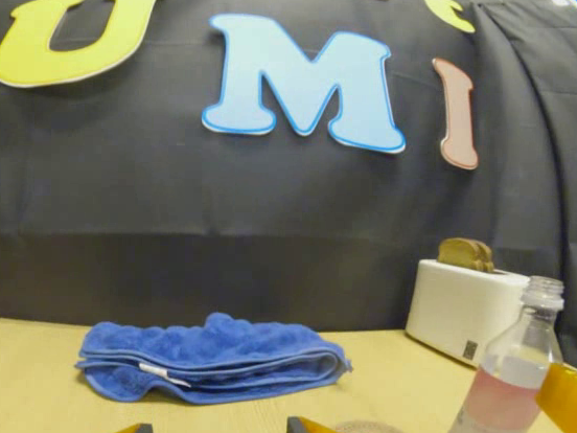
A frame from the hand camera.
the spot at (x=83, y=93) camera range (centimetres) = 47.9
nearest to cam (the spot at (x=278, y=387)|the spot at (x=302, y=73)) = spot at (x=278, y=387)
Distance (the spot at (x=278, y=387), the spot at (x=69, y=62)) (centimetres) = 68.0
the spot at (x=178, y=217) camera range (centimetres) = 51.7
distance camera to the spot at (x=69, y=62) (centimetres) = 44.8
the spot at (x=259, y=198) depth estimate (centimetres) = 55.7
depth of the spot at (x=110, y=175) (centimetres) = 49.0
